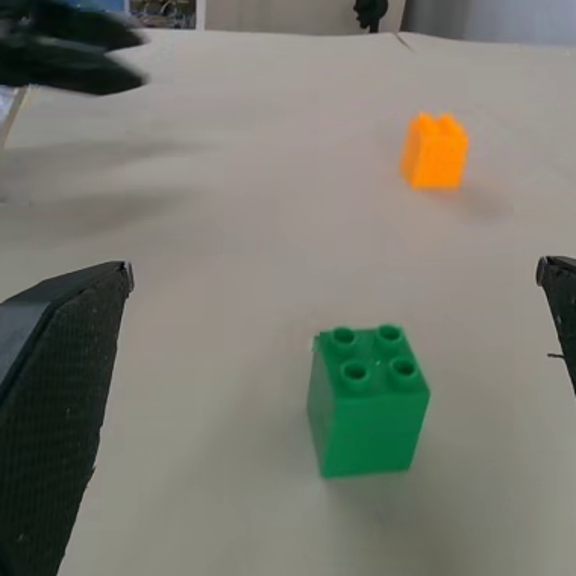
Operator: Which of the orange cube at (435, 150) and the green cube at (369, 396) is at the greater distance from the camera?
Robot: the orange cube
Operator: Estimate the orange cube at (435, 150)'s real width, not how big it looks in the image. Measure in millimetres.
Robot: approx. 39 millimeters
